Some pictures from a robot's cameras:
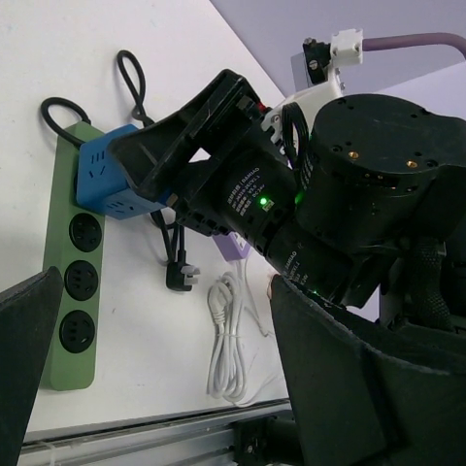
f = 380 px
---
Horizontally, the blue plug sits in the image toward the left.
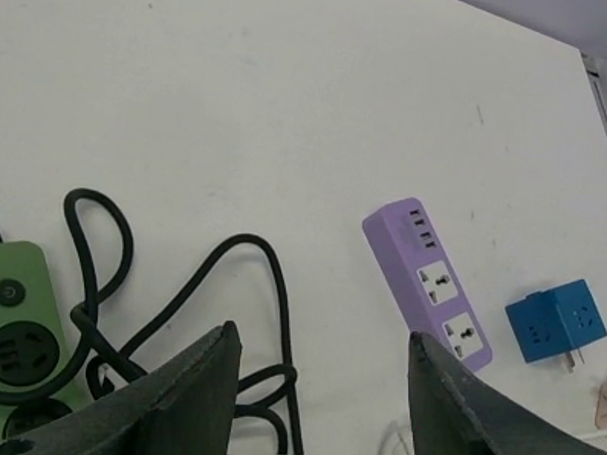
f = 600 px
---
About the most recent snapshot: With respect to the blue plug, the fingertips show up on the left side of the frame.
